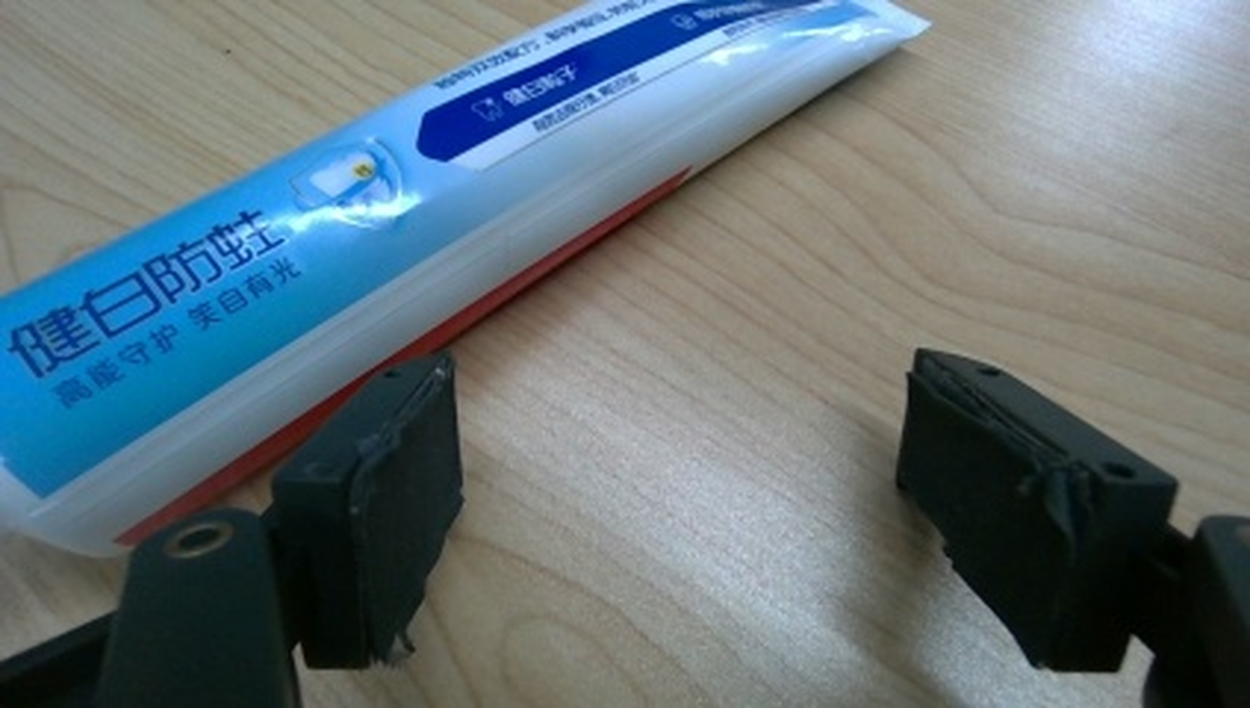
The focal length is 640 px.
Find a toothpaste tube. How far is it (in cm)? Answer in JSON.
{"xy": [193, 343], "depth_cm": 8.2}
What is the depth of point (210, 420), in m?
0.09
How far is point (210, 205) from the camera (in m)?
0.09
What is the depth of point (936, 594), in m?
0.10
